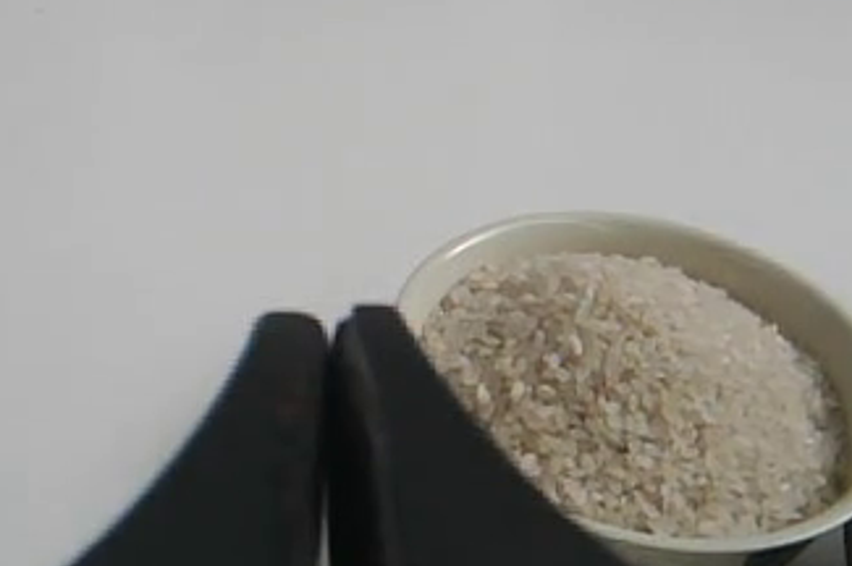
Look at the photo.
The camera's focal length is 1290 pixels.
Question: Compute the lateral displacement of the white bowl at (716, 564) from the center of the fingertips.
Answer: 8.3 cm to the right.

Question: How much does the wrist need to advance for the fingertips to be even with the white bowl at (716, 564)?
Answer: 12.3 cm.

